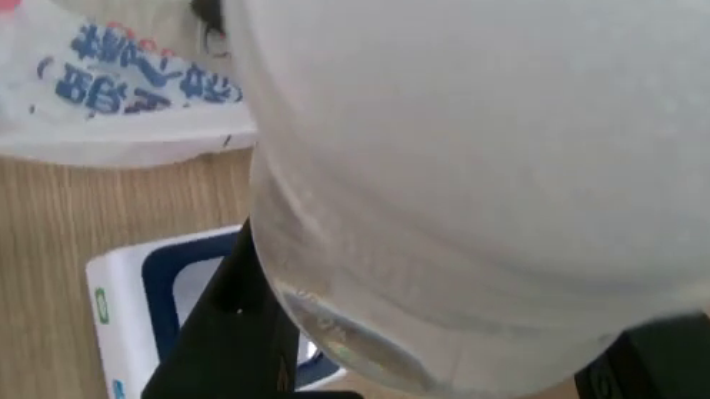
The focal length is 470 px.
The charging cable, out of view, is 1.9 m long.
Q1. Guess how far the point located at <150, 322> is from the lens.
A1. 8.9 inches

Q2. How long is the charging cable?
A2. The charging cable is 1.9 m long.

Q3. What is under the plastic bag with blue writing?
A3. The bag is lying on a wood-grain surface.

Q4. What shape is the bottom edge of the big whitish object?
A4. Rounded and curved.

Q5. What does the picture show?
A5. A close-up of a whitish, translucent rounded object between black gripper fingers, above a wood-grain surface with a printed plastic bag and a white and dark blue item.

